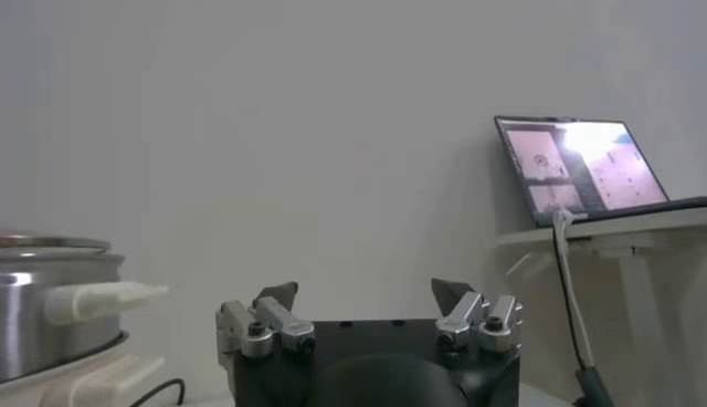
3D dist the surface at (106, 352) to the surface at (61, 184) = 38 cm
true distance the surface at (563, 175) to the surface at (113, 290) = 76 cm
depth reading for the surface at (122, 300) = 25 cm
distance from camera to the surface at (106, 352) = 28 cm
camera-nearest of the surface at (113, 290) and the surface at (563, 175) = the surface at (113, 290)
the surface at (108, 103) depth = 57 cm
